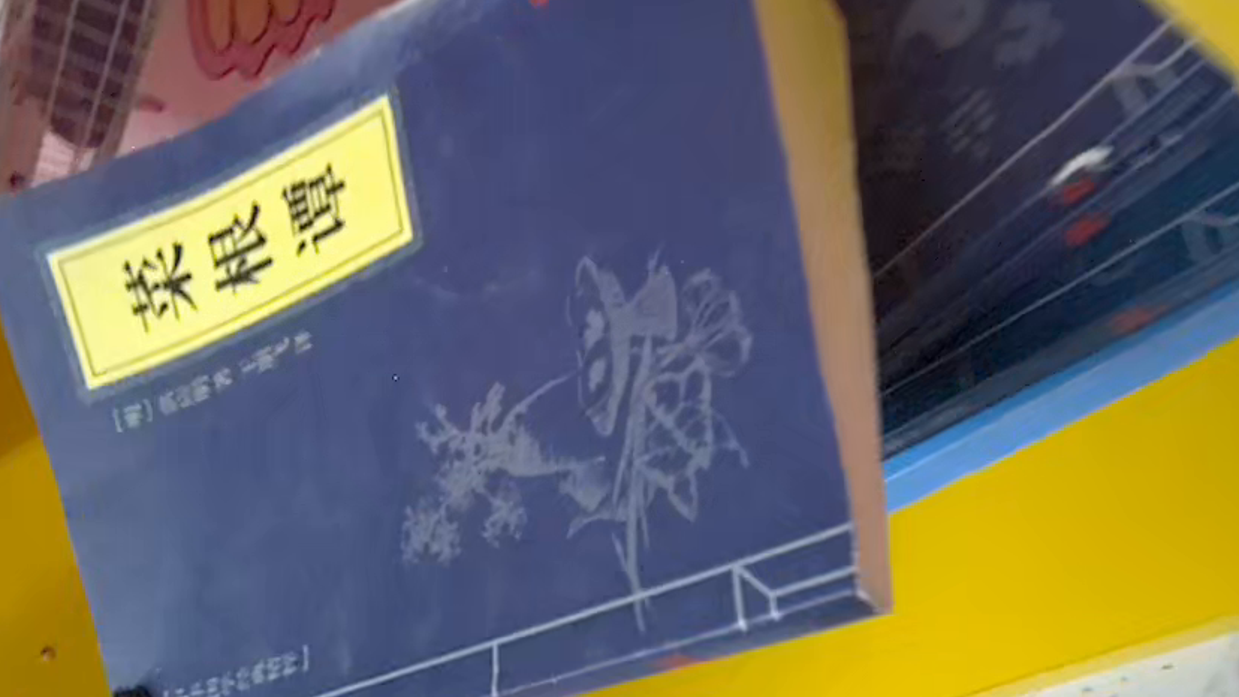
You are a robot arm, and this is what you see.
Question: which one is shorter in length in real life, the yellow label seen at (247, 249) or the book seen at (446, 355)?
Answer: the yellow label

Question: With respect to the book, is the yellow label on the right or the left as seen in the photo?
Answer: left

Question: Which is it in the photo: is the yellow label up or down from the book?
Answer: up

